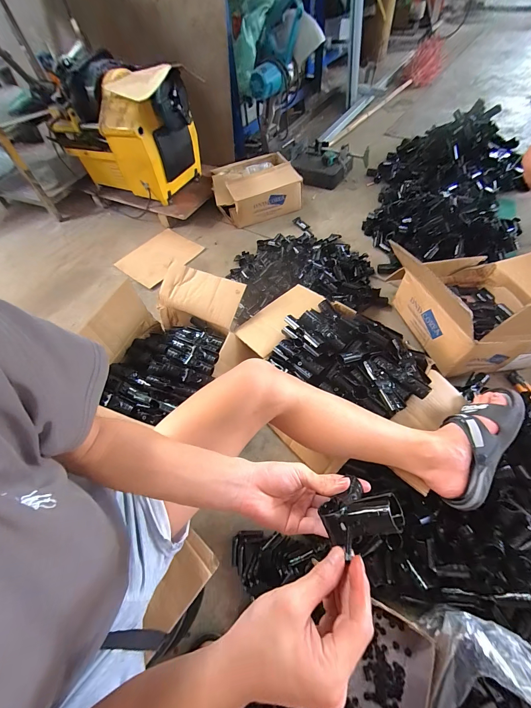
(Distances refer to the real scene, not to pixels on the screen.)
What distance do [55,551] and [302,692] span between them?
9.14 inches

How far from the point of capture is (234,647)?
23.7 centimetres

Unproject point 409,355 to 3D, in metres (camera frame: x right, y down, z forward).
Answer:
(0.351, 0.002, 0.703)

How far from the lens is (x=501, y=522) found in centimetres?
54.3

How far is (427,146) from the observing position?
1309 mm

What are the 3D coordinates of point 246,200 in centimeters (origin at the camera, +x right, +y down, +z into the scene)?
(-7.9, -63.3, 119.2)

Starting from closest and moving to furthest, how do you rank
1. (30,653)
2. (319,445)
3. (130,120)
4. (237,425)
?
(30,653)
(237,425)
(319,445)
(130,120)

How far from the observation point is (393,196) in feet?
3.883

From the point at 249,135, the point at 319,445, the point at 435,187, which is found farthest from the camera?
the point at 249,135

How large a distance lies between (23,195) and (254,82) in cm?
129.7

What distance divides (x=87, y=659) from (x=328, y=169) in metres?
1.699

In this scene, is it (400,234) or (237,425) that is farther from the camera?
(400,234)

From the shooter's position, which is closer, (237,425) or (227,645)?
(227,645)

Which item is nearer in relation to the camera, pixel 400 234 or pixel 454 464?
pixel 454 464

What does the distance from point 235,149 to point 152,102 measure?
64.5 cm

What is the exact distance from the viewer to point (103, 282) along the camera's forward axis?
1.186m

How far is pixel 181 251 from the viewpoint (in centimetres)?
125.5

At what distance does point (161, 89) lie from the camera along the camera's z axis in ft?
3.408

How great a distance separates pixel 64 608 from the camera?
0.274 meters

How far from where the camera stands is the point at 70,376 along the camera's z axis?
306 millimetres

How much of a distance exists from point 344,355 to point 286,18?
4.751 ft

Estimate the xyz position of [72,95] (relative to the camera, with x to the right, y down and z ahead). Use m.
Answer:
(-0.795, -1.063, 1.190)

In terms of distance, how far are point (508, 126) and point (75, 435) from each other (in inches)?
99.39
